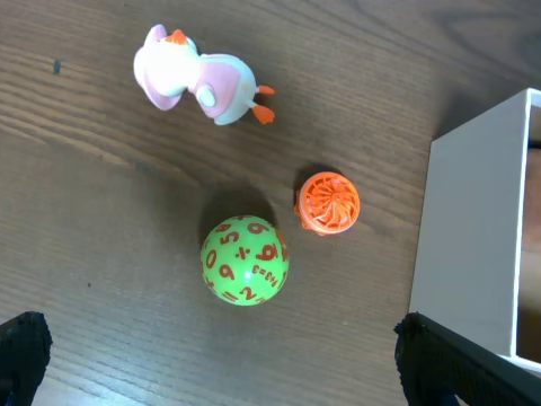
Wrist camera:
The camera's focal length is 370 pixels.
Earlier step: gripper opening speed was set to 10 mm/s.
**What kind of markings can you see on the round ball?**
It is covered in printed numbers, math symbols and some small lettering.

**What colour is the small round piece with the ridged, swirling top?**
Bright orange.

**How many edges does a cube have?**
A cube has twelve edges.

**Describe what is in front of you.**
A toy duck, a ball with printed markings and a small round ridged piece lie on a wooden surface. Part of an open box is at the right edge, and your dark gripper fingers show in the lower corners.

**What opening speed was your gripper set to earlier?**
10 mm/s.

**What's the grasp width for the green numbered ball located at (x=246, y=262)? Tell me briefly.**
About 6.0 cm, judging by the image.

